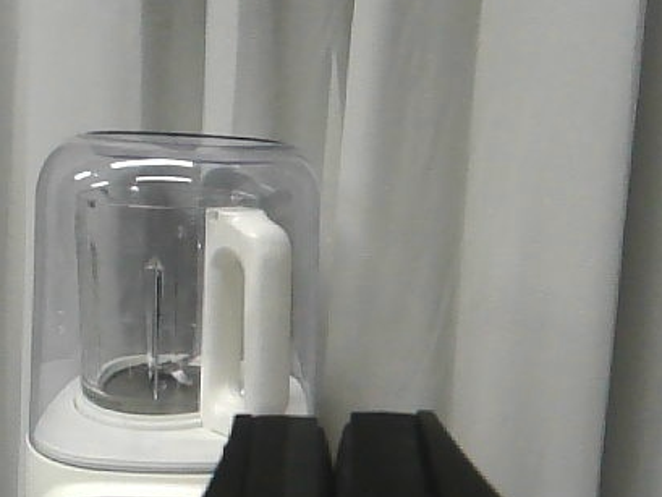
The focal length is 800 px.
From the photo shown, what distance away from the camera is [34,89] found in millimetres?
643

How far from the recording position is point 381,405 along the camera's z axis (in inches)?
27.28

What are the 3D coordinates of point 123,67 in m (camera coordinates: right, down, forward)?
(-0.162, -0.142, 0.633)

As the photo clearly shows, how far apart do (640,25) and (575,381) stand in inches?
11.62

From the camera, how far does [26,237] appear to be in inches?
26.64

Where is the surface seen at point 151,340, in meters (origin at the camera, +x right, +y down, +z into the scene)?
(-0.126, 0.065, 0.563)

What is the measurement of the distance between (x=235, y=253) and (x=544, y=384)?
32.1 cm

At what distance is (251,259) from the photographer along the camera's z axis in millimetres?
507

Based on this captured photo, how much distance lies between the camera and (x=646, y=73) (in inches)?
26.38

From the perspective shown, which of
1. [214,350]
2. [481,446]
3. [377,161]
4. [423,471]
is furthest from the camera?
[481,446]

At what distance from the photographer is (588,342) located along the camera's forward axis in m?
0.68

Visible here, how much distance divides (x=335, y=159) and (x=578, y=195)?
0.20 m

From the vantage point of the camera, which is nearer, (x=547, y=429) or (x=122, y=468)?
(x=122, y=468)

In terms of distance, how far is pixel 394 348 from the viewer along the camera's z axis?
685mm

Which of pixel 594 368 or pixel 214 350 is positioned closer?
pixel 214 350

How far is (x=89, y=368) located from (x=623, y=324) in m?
0.45

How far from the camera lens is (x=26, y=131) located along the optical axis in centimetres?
65.4

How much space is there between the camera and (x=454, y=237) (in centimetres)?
68.8

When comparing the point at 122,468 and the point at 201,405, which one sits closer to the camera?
the point at 122,468

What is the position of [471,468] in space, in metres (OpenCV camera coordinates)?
(0.017, 0.027, 0.098)

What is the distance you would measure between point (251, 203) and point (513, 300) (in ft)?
0.90

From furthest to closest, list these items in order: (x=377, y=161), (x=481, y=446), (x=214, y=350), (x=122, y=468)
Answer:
(x=481, y=446), (x=377, y=161), (x=214, y=350), (x=122, y=468)

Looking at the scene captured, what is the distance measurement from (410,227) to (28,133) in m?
0.32
